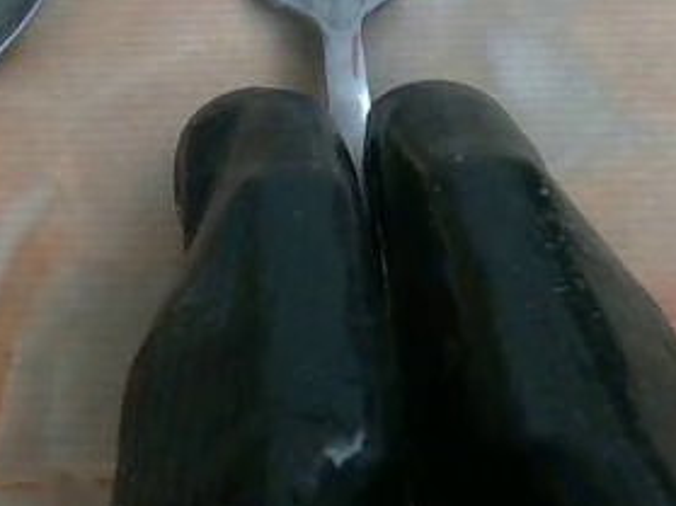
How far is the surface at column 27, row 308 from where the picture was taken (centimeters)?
Around 10.0 cm.
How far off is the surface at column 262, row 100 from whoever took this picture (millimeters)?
Around 106 mm.
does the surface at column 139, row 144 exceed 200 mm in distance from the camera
No.
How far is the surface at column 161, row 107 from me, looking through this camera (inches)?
Around 4.3 in.
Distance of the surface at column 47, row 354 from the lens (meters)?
Around 0.099 m.
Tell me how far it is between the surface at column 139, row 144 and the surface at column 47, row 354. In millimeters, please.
Around 25 mm.
